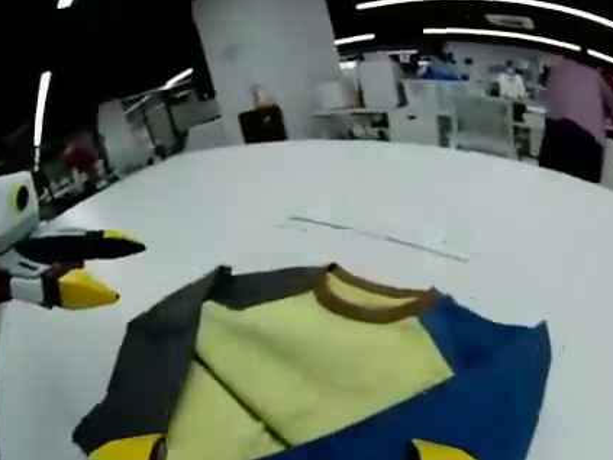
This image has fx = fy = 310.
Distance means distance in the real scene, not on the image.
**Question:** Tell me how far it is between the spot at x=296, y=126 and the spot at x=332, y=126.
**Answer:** 0.38 meters

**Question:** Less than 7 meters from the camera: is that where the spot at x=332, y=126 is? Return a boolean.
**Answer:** true

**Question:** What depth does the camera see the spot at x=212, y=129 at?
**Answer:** 1.82 meters

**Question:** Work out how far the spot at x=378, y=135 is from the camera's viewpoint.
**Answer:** 2.95 meters

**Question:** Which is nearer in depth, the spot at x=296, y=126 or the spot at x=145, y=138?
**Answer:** the spot at x=296, y=126

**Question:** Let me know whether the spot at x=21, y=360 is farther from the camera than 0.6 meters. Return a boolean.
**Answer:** false

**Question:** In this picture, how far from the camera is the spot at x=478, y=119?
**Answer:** 1.82 meters

